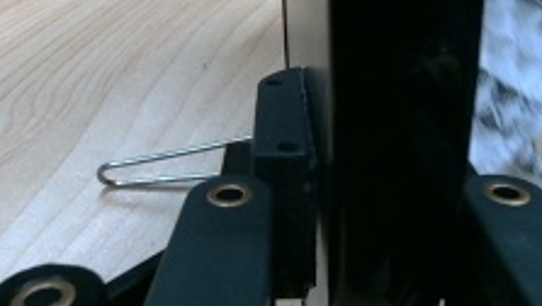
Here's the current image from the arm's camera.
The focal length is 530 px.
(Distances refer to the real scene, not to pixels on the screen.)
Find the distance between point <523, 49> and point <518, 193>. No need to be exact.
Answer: 8 cm.
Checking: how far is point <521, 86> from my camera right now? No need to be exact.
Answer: 15 cm.
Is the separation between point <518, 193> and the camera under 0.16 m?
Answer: Yes.
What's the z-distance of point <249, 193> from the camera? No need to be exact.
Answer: 8 cm.
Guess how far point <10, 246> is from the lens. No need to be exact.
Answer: 18 cm.
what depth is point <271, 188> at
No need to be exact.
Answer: 8 cm.
